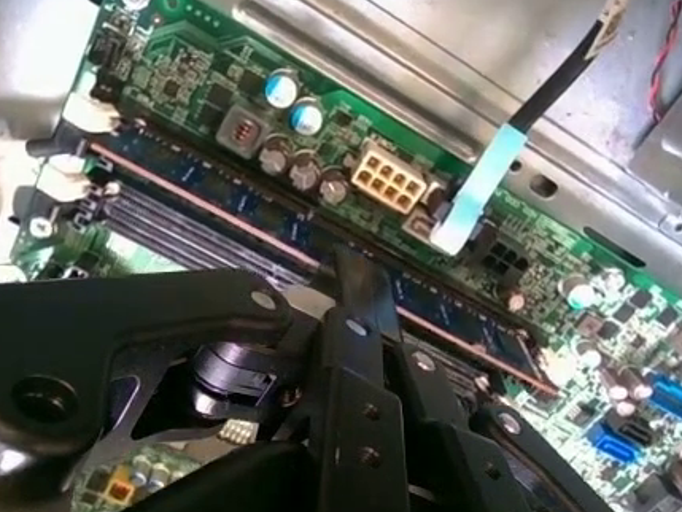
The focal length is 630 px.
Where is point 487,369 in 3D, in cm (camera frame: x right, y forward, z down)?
(4.7, 20.1, 3.7)

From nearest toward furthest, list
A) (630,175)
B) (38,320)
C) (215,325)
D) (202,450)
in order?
1. (38,320)
2. (215,325)
3. (630,175)
4. (202,450)

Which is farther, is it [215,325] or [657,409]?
[657,409]

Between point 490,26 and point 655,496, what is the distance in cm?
17.5

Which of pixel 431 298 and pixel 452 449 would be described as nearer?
pixel 452 449

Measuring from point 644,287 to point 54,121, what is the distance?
0.186 m

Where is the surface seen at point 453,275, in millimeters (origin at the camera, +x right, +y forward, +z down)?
(35, 194, 6)

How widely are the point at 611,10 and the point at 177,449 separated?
0.188m

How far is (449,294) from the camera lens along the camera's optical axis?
0.603 feet

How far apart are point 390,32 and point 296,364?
4.25 inches

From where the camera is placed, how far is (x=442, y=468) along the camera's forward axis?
0.090 metres

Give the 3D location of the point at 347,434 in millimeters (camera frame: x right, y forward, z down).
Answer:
(1, 83, 24)

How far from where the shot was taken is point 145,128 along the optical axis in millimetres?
166

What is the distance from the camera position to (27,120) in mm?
183

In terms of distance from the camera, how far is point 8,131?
18.4cm

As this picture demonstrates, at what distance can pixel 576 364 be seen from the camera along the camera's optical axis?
209mm

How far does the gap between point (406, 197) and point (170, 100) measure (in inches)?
2.72

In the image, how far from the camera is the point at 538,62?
0.605 ft

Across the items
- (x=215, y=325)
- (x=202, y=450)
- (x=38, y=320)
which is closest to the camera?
(x=38, y=320)

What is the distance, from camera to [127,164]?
15.0cm

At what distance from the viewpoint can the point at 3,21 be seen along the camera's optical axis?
0.173 m

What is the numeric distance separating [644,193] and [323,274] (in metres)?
0.112

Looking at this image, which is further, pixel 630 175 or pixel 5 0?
pixel 630 175
